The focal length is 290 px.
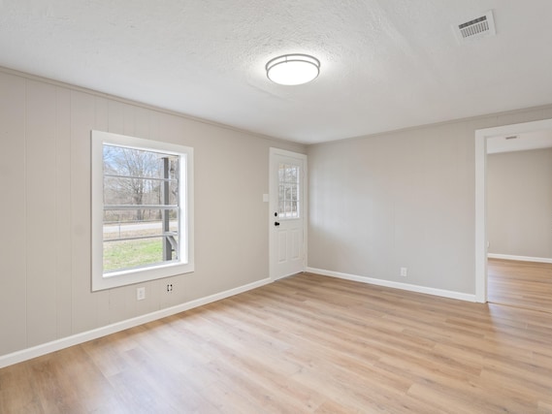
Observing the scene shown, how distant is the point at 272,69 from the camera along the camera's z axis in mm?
2346

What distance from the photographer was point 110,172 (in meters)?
3.15

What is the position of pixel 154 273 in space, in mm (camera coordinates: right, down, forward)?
(-1395, 770, 3398)

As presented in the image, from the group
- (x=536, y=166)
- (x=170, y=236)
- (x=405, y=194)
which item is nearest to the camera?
(x=170, y=236)

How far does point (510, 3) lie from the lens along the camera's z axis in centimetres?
165

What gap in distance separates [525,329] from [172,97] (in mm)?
4370

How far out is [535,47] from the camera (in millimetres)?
2105

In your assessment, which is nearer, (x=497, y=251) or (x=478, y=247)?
(x=478, y=247)

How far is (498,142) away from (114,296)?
6.63 m

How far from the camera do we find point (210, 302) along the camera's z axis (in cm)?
393

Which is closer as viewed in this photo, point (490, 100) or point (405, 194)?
point (490, 100)

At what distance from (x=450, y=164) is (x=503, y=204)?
3.91 metres

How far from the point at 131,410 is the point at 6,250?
5.61 feet

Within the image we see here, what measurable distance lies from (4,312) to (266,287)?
3.07 meters

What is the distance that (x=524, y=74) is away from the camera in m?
2.56

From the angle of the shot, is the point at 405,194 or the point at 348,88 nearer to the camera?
the point at 348,88

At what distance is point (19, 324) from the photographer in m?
2.50

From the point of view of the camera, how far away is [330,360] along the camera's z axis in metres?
2.45

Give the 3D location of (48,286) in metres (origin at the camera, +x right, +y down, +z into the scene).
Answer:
(-2.04, 0.71, 2.66)

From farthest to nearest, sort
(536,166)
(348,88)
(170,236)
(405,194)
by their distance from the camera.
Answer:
(536,166)
(405,194)
(170,236)
(348,88)

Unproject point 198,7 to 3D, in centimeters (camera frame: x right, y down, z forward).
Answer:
(-45, -115, 170)

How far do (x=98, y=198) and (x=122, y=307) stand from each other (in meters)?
1.18

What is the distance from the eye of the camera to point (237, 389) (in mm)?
2076
